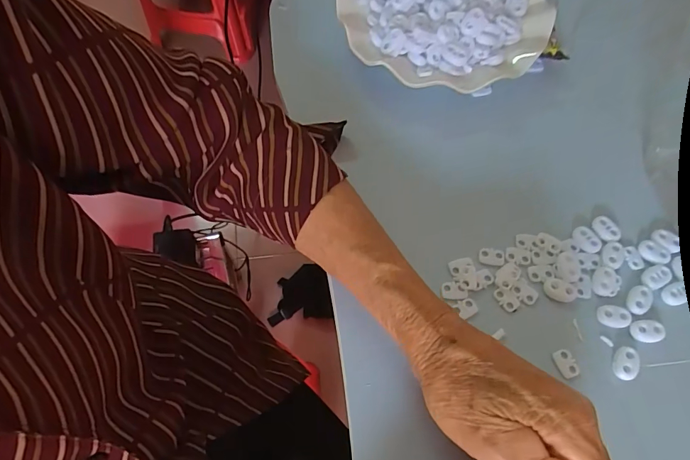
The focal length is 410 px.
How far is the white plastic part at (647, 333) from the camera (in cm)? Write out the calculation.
Opposite edges: (629, 331), (665, 331)
Actual span ≈ 2.4 cm
Span in the image = 665 - 629 = 36 px
Distance from the camera = focal length · actual span / span in the image = 410 · 2.4 / 36 = 27.3 cm
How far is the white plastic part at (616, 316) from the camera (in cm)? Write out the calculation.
Opposite edges: (596, 312), (631, 321)
Actual span ≈ 2.5 cm
Span in the image = √((631 - 596)² + (321 - 312)²) = 36 px
Distance from the camera = focal length · actual span / span in the image = 410 · 2.5 / 36 = 28.5 cm
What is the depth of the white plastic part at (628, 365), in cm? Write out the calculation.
Opposite edges: (626, 346), (626, 381)
Actual span ≈ 2.3 cm
Span in the image = 381 - 346 = 35 px
Distance from the camera = focal length · actual span / span in the image = 410 · 2.3 / 35 = 26.9 cm
